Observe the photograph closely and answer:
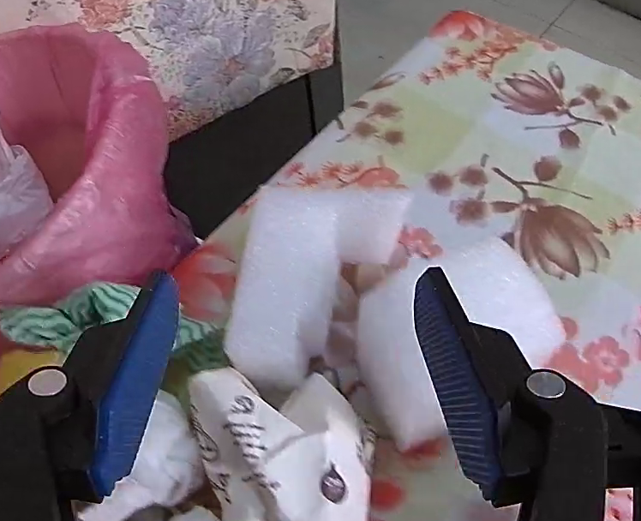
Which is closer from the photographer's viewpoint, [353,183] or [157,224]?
[157,224]

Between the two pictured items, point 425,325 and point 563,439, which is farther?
point 425,325

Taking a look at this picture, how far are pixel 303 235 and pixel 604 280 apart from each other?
159mm

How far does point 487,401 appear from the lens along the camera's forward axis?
7.9 centimetres

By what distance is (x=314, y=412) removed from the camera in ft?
0.616

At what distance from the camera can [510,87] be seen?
12.96 inches

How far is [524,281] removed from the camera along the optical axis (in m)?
0.183

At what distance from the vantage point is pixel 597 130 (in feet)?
0.991

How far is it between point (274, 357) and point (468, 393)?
12.3 centimetres

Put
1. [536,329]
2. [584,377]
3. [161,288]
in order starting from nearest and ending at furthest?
[161,288], [536,329], [584,377]

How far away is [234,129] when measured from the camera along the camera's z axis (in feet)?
2.006

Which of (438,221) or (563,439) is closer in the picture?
(563,439)

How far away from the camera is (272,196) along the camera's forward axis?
23.1cm

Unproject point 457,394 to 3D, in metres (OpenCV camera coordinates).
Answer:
(0.025, 0.025, 0.093)

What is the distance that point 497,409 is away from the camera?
7.7cm

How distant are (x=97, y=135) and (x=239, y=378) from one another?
140 millimetres

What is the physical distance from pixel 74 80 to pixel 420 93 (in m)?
0.235

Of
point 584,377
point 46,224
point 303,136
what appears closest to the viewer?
point 46,224

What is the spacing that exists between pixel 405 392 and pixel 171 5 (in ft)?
1.381

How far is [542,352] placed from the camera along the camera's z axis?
17.8 centimetres

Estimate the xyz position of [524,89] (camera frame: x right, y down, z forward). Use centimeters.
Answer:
(14.1, -11.1, 32.8)

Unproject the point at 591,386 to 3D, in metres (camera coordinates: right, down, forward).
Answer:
(0.126, 0.064, 0.221)

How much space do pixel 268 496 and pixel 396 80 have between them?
10.78 inches
